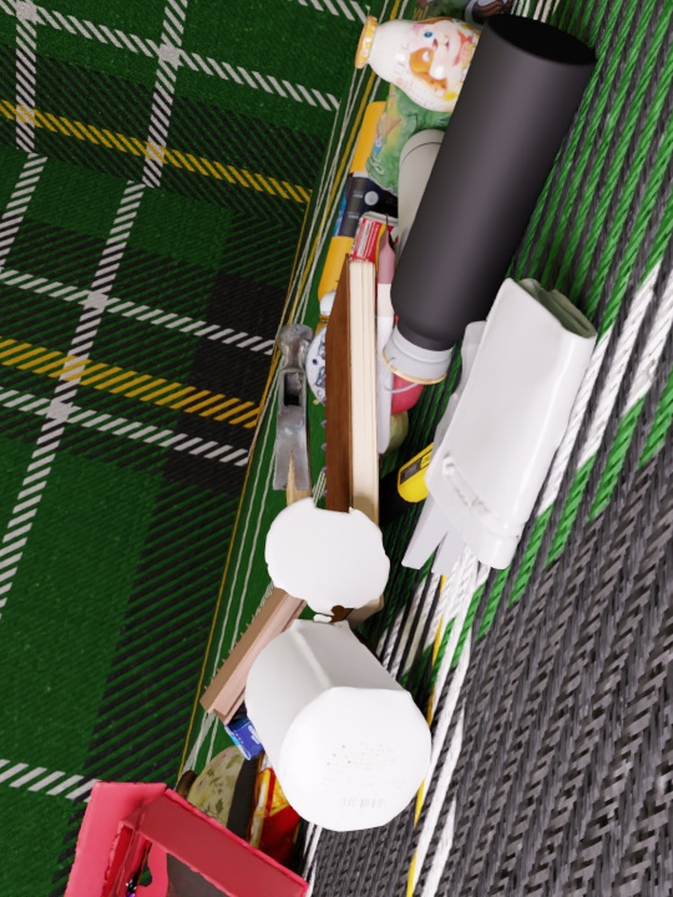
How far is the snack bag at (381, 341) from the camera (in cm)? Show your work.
Endpoints: (386, 236), (385, 452)
Actual size ~ 14.3 cm
Size in the image = sqrt((386 - 385)**2 + (452 - 236)**2) = 216 px
Focal length ~ 1140 px
Distance from the camera = focal length * actual size / size in the image = 1140 * 14.3 / 216 = 75.5 cm
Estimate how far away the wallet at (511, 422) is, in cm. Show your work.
Endpoints: (559, 292), (464, 545)
Actual size ~ 12.2 cm
Size in the image = sqrt((559 - 464)**2 + (545 - 292)**2) = 270 px
Distance from the camera = focal length * actual size / size in the image = 1140 * 12.2 / 270 = 51.5 cm
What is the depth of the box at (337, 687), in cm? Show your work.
Endpoints: (288, 505), (364, 830)
Actual size ~ 17.4 cm
Size in the image = sqrt((364 - 288)**2 + (830 - 505)**2) = 334 px
Distance from the camera = focal length * actual size / size in the image = 1140 * 17.4 / 334 = 59.4 cm
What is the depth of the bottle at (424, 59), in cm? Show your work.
Endpoints: (355, 58), (472, 58)
Actual size ~ 8.1 cm
Size in the image = 472 - 355 = 117 px
Distance from the camera = focal length * actual size / size in the image = 1140 * 8.1 / 117 = 78.9 cm
